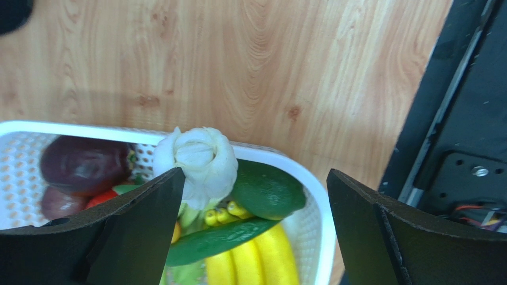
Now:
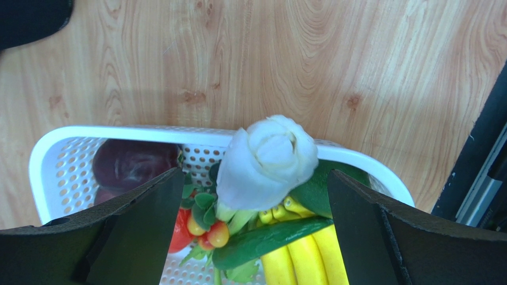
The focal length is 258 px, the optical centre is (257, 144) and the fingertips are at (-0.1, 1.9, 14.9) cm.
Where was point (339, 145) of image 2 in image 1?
[278, 151]
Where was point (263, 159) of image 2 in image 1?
[180, 162]
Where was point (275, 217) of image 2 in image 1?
[219, 220]
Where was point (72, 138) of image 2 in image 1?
[19, 133]
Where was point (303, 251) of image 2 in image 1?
[244, 256]
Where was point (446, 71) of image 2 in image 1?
[372, 90]
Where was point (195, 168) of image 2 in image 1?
[147, 170]
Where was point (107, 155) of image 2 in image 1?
[56, 152]
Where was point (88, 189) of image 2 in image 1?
[37, 186]
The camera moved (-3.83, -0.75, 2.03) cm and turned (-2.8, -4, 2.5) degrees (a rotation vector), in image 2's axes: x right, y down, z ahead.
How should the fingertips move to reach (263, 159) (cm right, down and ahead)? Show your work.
In image 1: (180, 162)
Lens distortion: small
Without the rotation = (180, 162) rotated by (2.8, 4, -2.5) degrees = (200, 152)
Parallax in x = 200 - 263 = -63 px
Pixels from centre = 200 - 257 = -57 px
Depth = (focal length × move right - pixels from centre × move ahead) / parallax = (258 × (-3.83) - (-57) × 2.03) / (-63) = (-988.14 - (-115.71)) / (-63) = -872.43 / (-63) = 13.8 cm
Right of the camera = (x - centre x) × depth / focal length = (263 - 257) × 13.8 / 258 = 0.3 cm
Down from the camera = (y - centre y) × depth / focal length = (159 - 144) × 13.8 / 258 = 0.8 cm
From the fingertips = (right, down, depth) - fingertips = (0.3, 0.8, 13.8) - (-0.1, 1.9, 14.9) = (0.4, -1.1, -1.1) cm
Between the fingers? maybe
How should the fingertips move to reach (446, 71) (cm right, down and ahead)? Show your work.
In image 1: (372, 90)
Lens distortion: small
Without the rotation = (372, 90) rotated by (2.8, 4, -2.5) degrees = (393, 69)
Parallax in x = 393 - 446 = -53 px
Pixels from centre = 393 - 257 = 136 px
Depth = (focal length × move right - pixels from centre × move ahead) / parallax = (258 × (-3.83) - 136 × 2.03) / (-53) = (-988.14 - 276.08) / (-53) = -1264.22 / (-53) = 23.9 cm
Right of the camera ≈ 17.9 cm
Down from the camera ≈ -6.8 cm
From the fingertips = (right, down, depth) - fingertips = (17.9, -6.8, 23.9) - (-0.1, 1.9, 14.9) = (18.0, -8.7, 9.0) cm
Between the fingers? no
